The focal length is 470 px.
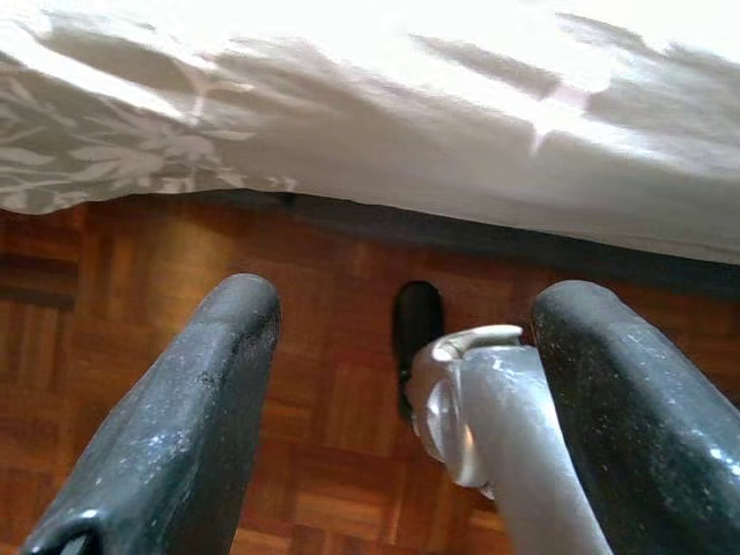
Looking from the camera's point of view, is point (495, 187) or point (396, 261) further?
point (396, 261)

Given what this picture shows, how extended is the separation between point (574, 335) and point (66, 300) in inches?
32.85

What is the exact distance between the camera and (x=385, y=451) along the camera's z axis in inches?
28.32

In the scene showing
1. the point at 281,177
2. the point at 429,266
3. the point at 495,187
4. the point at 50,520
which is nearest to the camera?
the point at 50,520

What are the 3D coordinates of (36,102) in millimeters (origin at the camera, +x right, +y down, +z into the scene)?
(-220, -112, 300)

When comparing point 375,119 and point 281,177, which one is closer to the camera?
point 375,119

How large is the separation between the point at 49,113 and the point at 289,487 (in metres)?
0.621

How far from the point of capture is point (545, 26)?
0.248 m

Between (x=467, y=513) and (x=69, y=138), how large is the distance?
71.2 cm

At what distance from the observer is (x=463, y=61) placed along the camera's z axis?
256 millimetres

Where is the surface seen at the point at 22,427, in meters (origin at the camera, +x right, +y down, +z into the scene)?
(-0.578, 0.251, 0.757)

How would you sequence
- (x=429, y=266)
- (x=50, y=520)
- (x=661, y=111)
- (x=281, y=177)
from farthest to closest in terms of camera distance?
(x=429, y=266) > (x=281, y=177) > (x=661, y=111) > (x=50, y=520)

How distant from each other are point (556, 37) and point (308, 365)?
0.579 metres

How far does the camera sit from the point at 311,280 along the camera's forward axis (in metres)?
0.711

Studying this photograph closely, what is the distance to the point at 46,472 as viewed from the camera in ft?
2.488

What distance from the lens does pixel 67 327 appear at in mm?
736

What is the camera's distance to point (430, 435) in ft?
1.216

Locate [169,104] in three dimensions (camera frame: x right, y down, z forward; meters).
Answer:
(-0.131, -0.109, 0.296)

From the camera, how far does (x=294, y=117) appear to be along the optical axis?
0.952 ft

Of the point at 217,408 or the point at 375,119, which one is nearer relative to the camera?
the point at 217,408

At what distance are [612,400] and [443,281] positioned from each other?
24.73 inches

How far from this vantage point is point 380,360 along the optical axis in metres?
0.712

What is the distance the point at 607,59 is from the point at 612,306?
0.221 meters
